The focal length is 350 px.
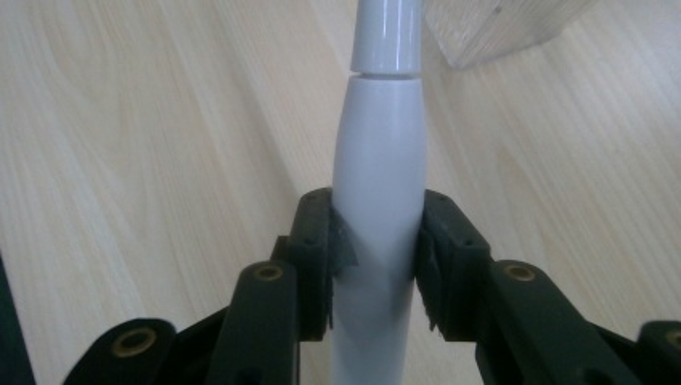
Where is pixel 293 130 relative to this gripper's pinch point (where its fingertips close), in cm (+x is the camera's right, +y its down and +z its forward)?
(-3.4, -4.0, 7.7)

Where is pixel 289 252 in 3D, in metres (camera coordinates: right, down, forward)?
(-0.010, 0.013, 0.072)

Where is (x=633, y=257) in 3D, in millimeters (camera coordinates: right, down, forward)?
(164, 37, 194)

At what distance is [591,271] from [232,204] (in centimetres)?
19.7

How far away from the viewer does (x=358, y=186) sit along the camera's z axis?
84 millimetres

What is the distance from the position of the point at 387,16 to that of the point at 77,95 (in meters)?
0.18

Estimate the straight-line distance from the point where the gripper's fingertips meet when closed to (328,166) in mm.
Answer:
79

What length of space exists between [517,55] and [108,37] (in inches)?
9.30

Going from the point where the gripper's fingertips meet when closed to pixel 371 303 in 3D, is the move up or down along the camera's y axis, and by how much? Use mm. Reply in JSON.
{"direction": "down", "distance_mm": 23}

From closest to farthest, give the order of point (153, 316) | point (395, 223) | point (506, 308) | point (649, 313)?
point (506, 308) → point (395, 223) → point (153, 316) → point (649, 313)

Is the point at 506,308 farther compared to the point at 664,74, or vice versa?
the point at 664,74

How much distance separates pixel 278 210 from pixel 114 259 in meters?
0.08

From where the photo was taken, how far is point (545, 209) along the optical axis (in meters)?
0.19

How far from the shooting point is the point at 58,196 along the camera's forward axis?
0.568 ft

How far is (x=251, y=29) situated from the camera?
0.651 feet

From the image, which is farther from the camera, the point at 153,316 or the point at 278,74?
the point at 278,74

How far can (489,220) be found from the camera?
7.47 inches

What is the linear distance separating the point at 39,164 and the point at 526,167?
10.18 inches

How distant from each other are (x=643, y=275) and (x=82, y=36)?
1.103 feet

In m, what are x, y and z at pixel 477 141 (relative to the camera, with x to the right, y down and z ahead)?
(0.078, -0.029, 0.198)

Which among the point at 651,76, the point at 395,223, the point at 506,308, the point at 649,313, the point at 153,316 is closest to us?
the point at 506,308

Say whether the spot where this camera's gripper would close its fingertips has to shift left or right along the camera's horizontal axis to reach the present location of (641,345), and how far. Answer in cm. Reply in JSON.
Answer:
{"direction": "right", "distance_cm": 4.1}

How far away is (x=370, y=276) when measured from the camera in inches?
3.51

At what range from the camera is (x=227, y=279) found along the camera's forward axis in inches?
6.79

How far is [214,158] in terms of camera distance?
0.18 meters

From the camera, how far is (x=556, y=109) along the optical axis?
0.676 feet

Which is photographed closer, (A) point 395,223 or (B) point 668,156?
(A) point 395,223
